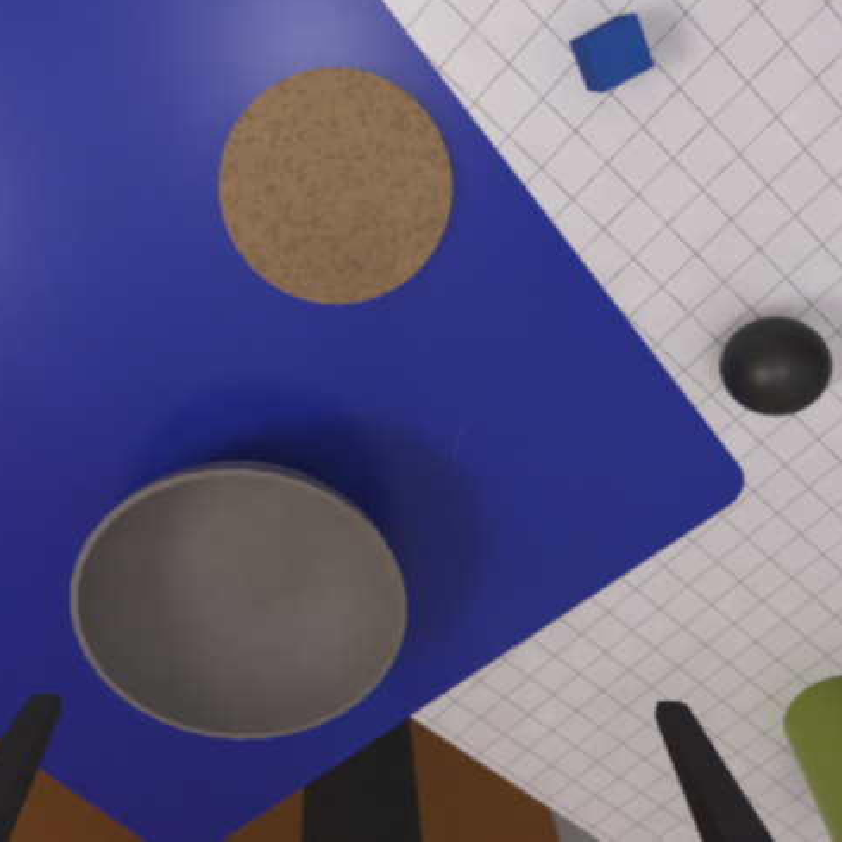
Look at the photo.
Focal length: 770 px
Question: Please state the horizontal and vertical adjustment that aligns the gripper's axis with the coaster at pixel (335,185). In inches, please. Answer in JSON. Use signs: + is right and up.
Answer: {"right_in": -0.4, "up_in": 1.7}

Question: Which direction, left or right, aligns the end effector with the bowl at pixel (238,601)? Answer in JSON.
Answer: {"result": "left"}

Question: Compute the up-down displacement of the cube from the gripper's pointing axis in the gripper's frame. In inches, please. Answer in JSON. Use signs: + is up.
Answer: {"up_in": 3.7}

Question: Tell me which way, left or right, the TCP should go for the ball. Answer in JSON.
Answer: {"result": "right"}

Question: Give the along-axis distance from the fingertip plane to the cube. In inches, please. Answer in JSON.
Answer: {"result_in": 8.4}

